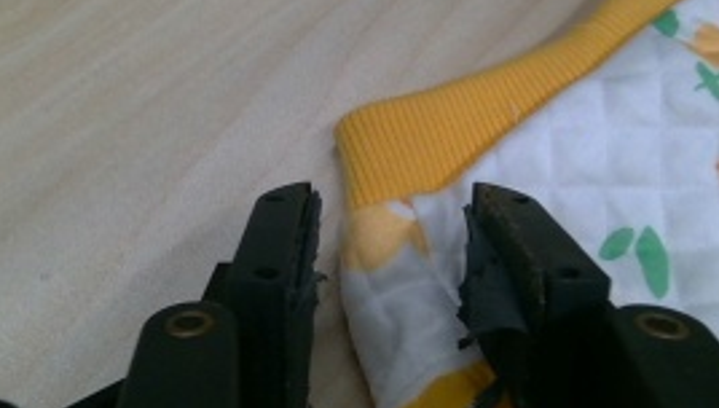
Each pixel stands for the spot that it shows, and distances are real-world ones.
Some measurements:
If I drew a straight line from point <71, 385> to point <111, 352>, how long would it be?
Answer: Around 0.9 cm, point to point.
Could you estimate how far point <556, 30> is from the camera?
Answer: The camera is 14.7 cm from point <556, 30>.
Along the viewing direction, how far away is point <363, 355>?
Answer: Depth: 9.3 cm.
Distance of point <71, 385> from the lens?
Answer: The camera is 10.9 cm from point <71, 385>.
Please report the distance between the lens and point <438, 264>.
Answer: The camera is 9.4 cm from point <438, 264>.
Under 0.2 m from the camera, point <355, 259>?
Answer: yes
